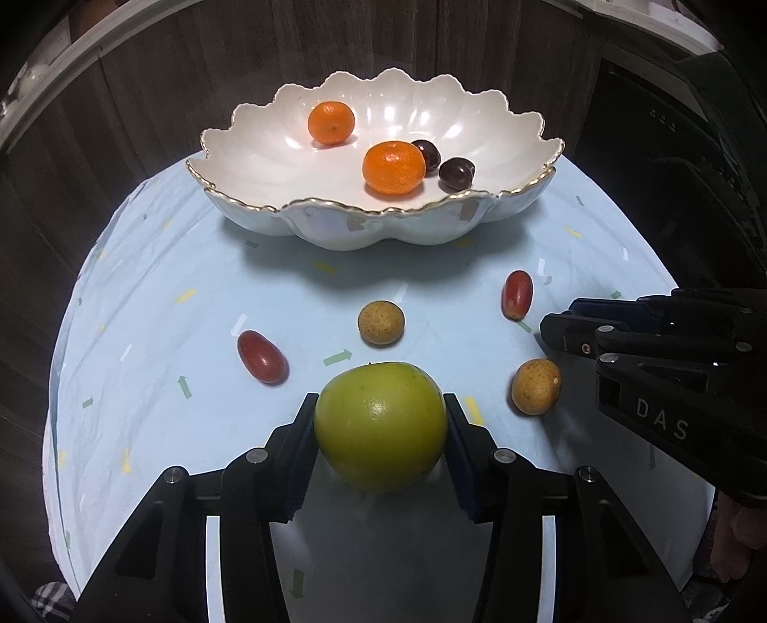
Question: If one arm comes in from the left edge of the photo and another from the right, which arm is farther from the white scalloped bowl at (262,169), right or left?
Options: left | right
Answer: right

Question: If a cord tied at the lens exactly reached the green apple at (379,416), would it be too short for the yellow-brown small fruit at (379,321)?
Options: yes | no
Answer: yes

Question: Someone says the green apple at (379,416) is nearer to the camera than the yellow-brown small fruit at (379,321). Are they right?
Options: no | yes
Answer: yes

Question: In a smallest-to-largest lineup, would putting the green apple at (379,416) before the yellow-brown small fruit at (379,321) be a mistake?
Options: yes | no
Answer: yes

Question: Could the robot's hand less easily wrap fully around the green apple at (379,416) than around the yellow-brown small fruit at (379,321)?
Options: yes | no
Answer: yes

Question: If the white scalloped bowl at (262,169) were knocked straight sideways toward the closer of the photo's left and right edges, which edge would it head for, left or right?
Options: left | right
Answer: left

